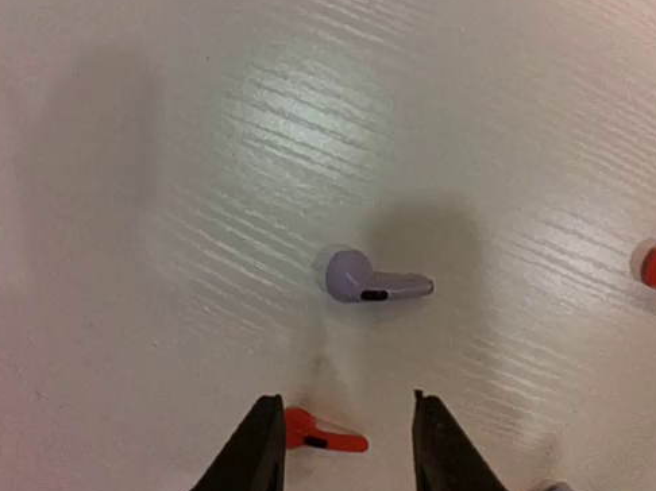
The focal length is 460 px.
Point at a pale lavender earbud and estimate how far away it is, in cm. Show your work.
Pixel: (355, 281)
Edge pixels: (325, 275), (423, 275)
Size in the image = 423 − 325 = 98 px
Real size ≈ 3.1 cm
Depth = focal length × real size ÷ size in the image = 460 × 3.1 ÷ 98 = 14.6 cm
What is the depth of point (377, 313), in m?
0.142
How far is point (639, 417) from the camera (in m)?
0.138
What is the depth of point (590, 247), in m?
0.141
